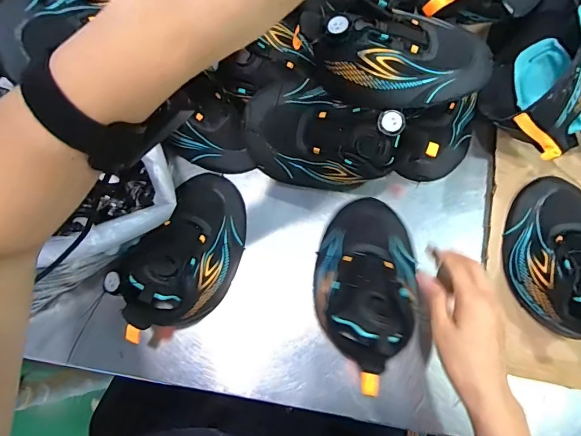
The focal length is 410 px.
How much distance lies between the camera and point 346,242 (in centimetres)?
46.9

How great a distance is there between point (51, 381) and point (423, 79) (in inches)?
32.30

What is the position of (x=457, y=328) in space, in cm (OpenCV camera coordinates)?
(14.6, 9.7, 35.9)

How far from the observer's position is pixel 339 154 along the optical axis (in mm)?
453

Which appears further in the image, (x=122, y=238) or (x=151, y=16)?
(x=122, y=238)

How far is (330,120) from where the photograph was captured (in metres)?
0.453

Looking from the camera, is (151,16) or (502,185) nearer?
(151,16)

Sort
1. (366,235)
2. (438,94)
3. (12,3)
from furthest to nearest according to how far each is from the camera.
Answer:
1. (366,235)
2. (438,94)
3. (12,3)

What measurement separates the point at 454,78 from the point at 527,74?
0.152m

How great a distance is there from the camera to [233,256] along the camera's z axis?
0.478 m

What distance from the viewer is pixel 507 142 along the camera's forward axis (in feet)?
1.702

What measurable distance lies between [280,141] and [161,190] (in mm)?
151

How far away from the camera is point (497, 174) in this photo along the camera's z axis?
509 mm

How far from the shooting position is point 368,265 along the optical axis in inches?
17.52

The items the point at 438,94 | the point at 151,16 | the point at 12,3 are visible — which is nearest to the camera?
the point at 151,16

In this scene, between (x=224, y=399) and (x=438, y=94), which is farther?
(x=224, y=399)

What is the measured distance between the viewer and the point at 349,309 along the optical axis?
0.400 m

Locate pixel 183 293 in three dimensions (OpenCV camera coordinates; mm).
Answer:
(-110, 77, 418)

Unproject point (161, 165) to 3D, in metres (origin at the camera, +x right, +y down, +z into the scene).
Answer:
(-0.129, -0.053, 0.408)

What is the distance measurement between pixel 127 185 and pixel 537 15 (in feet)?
1.750

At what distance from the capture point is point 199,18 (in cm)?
19.9

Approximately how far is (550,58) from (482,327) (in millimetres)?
348

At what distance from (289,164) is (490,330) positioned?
0.891ft
